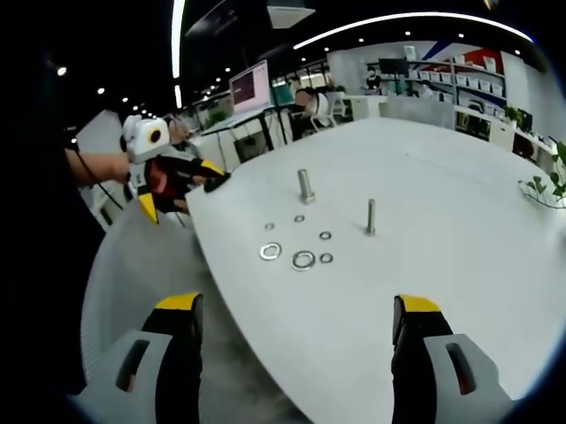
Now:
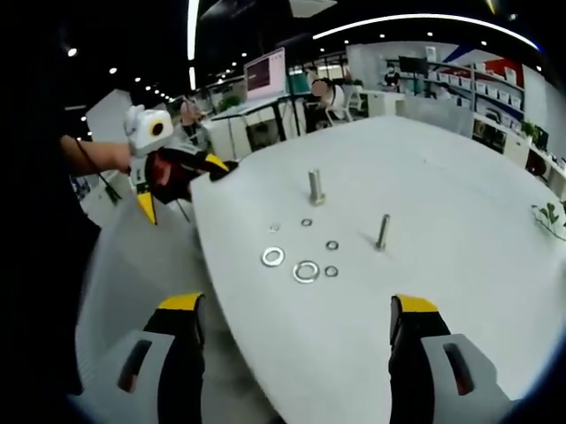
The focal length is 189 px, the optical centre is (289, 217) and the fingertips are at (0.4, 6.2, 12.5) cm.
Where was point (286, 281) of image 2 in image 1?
[283, 271]
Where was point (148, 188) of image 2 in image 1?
[148, 190]
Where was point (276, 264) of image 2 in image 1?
[274, 257]
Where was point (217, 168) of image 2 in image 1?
[212, 173]
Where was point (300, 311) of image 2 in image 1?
[300, 296]
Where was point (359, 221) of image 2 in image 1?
[349, 212]
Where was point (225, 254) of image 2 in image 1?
[225, 255]
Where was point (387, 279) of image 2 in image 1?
[380, 260]
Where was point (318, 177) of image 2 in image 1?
[307, 176]
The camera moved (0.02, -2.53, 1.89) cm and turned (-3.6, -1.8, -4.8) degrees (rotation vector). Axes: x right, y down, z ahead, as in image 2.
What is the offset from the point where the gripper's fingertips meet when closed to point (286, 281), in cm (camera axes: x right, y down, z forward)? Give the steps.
Same point in image 1: (283, 271)
Lens distortion: small
Corrected for the turn = (283, 271) rotated by (3.6, 1.8, 4.8) degrees = (285, 258)
Shift in y = 258 - 281 = -23 px
Pixels from centre = 258 - 217 = 41 px
Depth = (focal length * move down - pixels from centre * move ahead) / shift = (189 * (-2.53) - 41 * 1.89) / (-23) = (-478.17 - 77.49) / (-23) = -555.66 / (-23) = 24.2 cm
Right of the camera ~ -0.5 cm
Down from the camera ~ 8.6 cm
Offset = (right, down, depth) - fingertips = (-0.5, 8.6, 24.2) - (0.4, 6.2, 12.5) = (-0.9, 2.4, 11.7) cm
If I closed now, would that point be between the fingertips? no
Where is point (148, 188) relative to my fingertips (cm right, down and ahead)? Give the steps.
Same point in image 1: (148, 190)
Lens distortion: too large to triangulate
Estimated depth ~ 21.2 cm
Right of the camera ~ -20.3 cm
Down from the camera ~ -4.1 cm
Offset = (right, down, depth) - fingertips = (-20.3, -4.1, 21.2) - (0.4, 6.2, 12.5) = (-20.7, -10.3, 8.7) cm
If I closed now, would that point be between the fingertips? no
